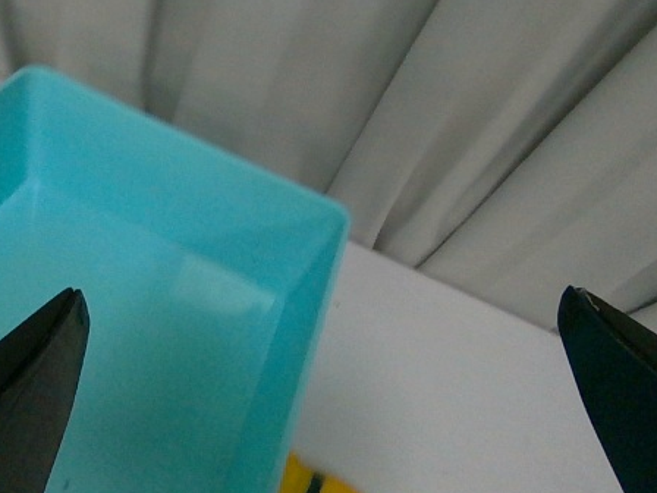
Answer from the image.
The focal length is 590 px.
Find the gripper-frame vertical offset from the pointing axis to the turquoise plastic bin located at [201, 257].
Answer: You'd move 8.3 inches down.
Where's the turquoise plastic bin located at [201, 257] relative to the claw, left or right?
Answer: The answer is left.
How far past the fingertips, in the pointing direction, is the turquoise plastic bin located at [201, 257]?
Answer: I'd say 10.9 inches.
